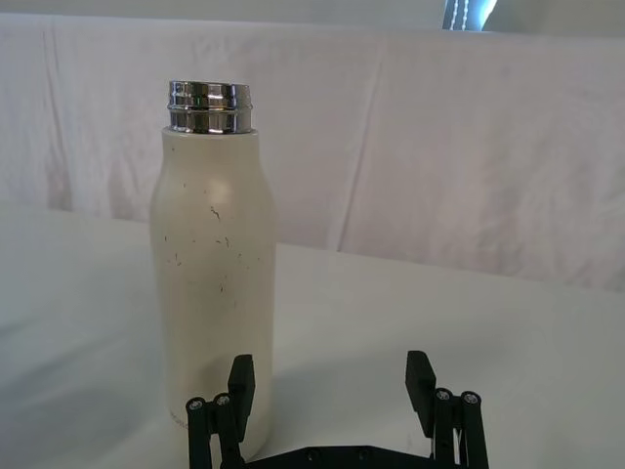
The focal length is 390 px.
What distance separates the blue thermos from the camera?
The camera can't see the blue thermos from here.
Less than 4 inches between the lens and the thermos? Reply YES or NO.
NO
